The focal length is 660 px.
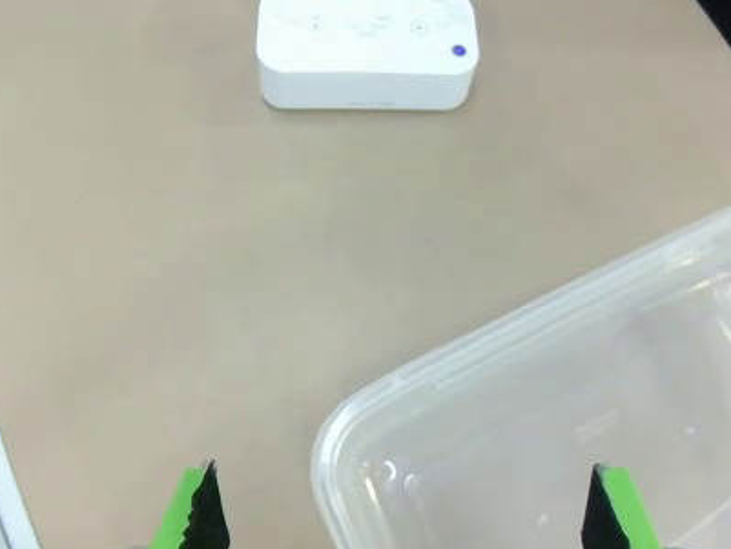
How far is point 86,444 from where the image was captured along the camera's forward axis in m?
0.356

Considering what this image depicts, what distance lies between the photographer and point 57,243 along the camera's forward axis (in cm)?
38.9

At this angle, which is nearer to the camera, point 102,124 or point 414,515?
point 414,515

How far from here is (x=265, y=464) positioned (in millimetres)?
359

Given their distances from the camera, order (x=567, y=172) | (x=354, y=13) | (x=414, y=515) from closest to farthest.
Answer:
(x=414, y=515) → (x=354, y=13) → (x=567, y=172)

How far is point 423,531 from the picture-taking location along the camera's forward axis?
0.351 metres

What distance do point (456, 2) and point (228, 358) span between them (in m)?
0.262

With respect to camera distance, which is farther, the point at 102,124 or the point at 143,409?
the point at 102,124

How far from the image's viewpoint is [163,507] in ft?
1.143

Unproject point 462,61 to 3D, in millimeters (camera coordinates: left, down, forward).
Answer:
(-59, -130, 387)

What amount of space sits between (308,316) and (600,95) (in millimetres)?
257

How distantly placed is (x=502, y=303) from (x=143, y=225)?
22.5 cm

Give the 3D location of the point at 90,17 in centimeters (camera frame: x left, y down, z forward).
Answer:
(20.4, -19.1, 43.9)

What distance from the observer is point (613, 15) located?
465 millimetres

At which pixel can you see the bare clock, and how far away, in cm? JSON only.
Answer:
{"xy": [367, 48], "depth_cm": 38.5}

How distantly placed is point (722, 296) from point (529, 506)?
0.192 metres

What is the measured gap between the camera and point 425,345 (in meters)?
0.384

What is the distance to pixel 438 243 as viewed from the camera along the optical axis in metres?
0.402
